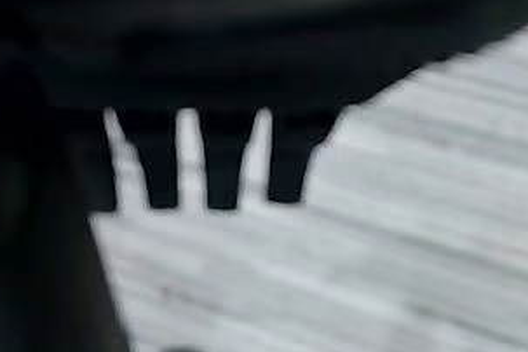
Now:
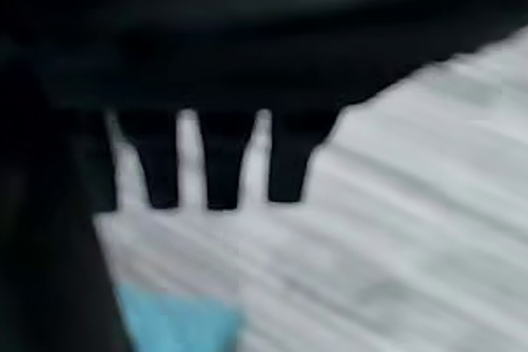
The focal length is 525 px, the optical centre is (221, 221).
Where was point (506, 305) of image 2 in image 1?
[376, 305]
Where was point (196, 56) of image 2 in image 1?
on the gripper
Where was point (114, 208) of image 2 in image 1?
on the gripper
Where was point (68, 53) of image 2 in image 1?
on the gripper
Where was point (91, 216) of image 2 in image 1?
on the gripper
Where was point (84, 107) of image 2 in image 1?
on the gripper
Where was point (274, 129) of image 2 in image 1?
on the gripper
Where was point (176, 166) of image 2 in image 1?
on the gripper
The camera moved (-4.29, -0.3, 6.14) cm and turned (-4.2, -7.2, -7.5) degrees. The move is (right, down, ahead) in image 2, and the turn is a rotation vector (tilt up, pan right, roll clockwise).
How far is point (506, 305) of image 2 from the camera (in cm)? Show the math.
Same point in image 1: (376, 305)
Lens distortion: small
Without the rotation = (376, 305) rotated by (4.2, 7.2, 7.5) degrees = (438, 293)
Disparity in x = 438 - 506 = -68 px
Pixels from centre = 438 - 221 = 217 px
Depth = (focal length × move right - pixels from centre × move ahead) / disparity = (525 × (-4.29) - 217 × 6.14) / (-68) = (-2252.25 - 1332.38) / (-68) = -3584.63 / (-68) = 52.7 cm
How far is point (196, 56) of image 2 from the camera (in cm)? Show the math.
Same point in image 1: it moves with the camera, so can't triangulate
Depth by eye ≈ 6.2 cm
